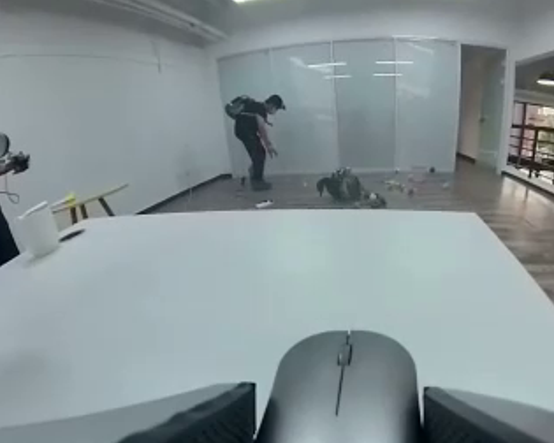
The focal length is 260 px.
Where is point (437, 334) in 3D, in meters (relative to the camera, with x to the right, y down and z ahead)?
(0.110, 0.078, 0.152)

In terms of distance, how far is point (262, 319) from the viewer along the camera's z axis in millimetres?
203

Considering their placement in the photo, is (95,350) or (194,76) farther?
(194,76)

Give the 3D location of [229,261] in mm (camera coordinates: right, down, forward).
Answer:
(-54, 43, 301)

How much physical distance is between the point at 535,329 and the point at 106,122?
12.403ft

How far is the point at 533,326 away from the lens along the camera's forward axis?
0.131m

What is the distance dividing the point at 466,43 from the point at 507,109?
48.79 inches

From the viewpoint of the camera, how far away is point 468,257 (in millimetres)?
230

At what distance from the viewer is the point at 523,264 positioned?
1.252 m

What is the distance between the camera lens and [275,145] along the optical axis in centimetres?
477.1

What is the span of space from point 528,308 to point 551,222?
2802 mm

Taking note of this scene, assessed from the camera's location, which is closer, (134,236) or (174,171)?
(134,236)

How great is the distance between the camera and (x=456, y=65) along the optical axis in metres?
3.348

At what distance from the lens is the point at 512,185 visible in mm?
2890

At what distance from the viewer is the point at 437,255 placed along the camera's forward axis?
24.5 centimetres

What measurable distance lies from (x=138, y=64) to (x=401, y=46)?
3688 mm

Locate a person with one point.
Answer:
(254, 143)

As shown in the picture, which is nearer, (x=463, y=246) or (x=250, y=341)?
(x=250, y=341)
